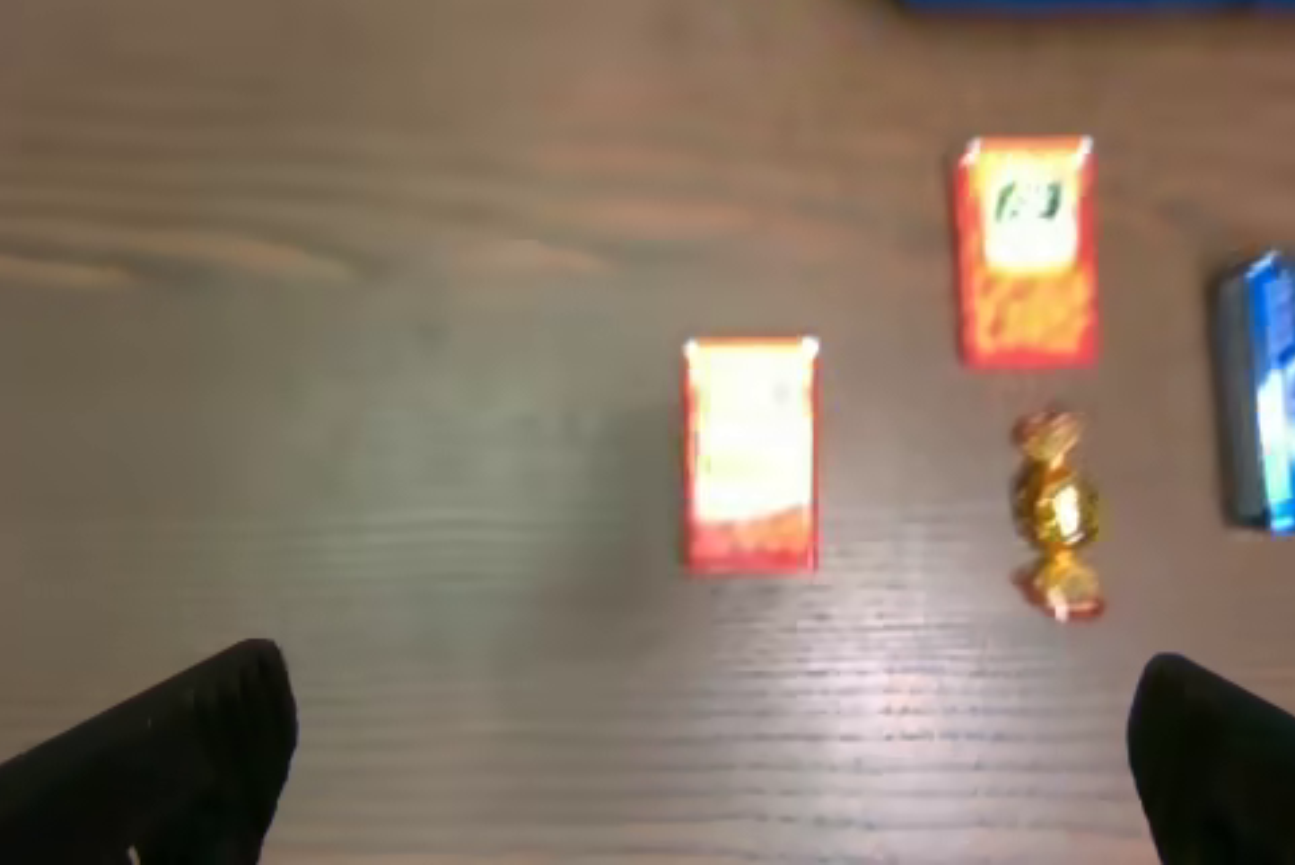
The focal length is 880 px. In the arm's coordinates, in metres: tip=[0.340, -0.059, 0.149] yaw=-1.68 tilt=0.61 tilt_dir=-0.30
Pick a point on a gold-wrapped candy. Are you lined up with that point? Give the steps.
Gold-wrapped candy: at (1054, 502)
Where the gripper would land, going straight down: (652, 577)
Error right in the image ≈ 0.117 m
Error up in the image ≈ 0.024 m
Image right, in the arm's axes = (cos(yaw), sin(yaw)) = (cos(-1.68), sin(-1.68)) = (-0.109, -0.994)
Image up, in the arm's axes = (-sin(yaw), cos(yaw)) = (0.994, -0.109)
Move = error right * image right + error up * image up = 0.117 * (-0.109, -0.994) + 0.024 * (0.994, -0.109) = (0.011, -0.119) m
Goal = tip + move = (0.340, -0.059) + (0.011, -0.119) = (0.351, -0.178) m
Length of the move = sqrt(0.011^2 + (-0.119)^2) = 0.120 m
Lined up (within 0.02 m)? 0.120 >= 0.02, so no
